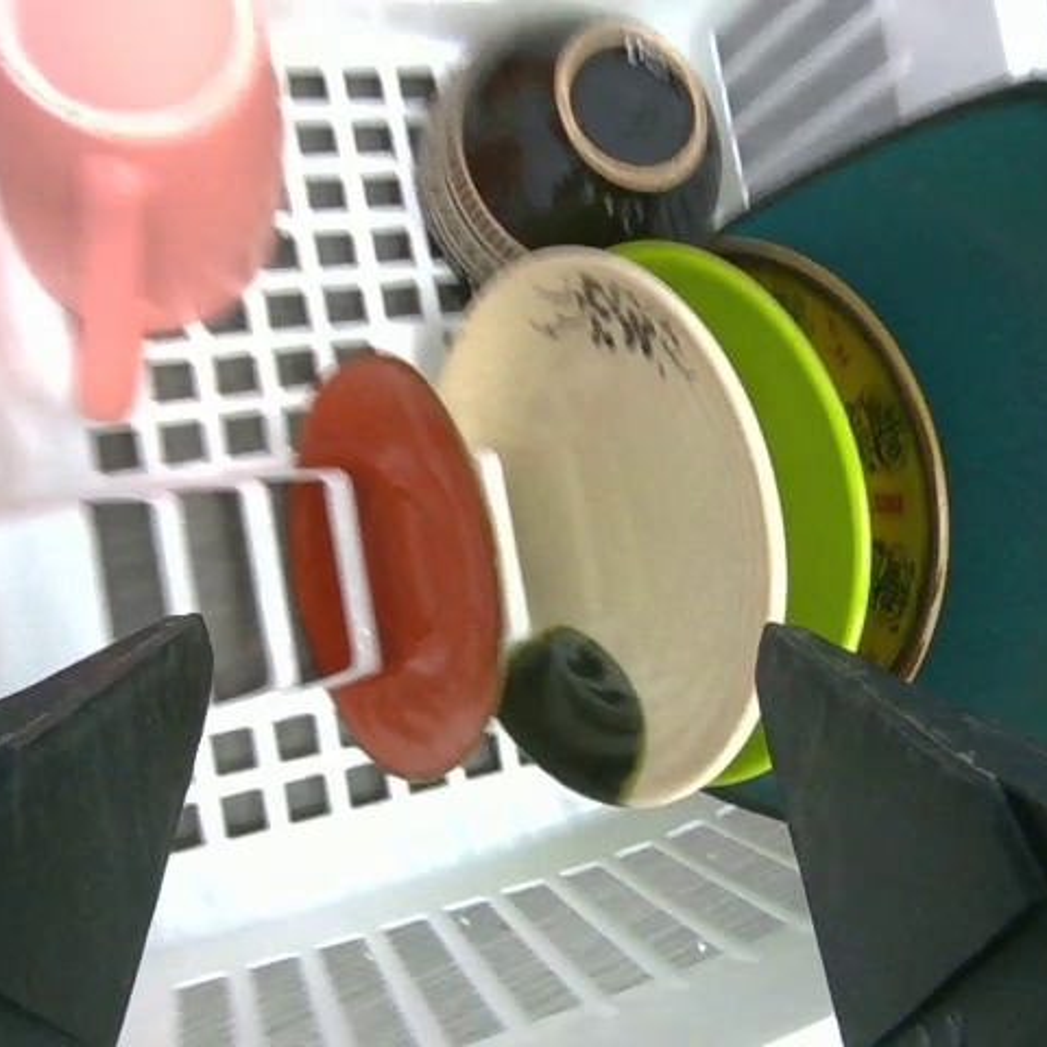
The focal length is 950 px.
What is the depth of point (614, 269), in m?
0.232
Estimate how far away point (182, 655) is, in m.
0.138
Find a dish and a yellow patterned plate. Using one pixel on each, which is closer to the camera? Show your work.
Dish: at (590, 387), depth ≈ 26.1 cm
Yellow patterned plate: at (893, 424), depth ≈ 21.8 cm
Compare the depths: 21.8 < 26.1
Answer: yellow patterned plate
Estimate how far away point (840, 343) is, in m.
0.226
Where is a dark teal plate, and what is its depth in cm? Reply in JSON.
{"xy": [976, 219], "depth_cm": 21.5}
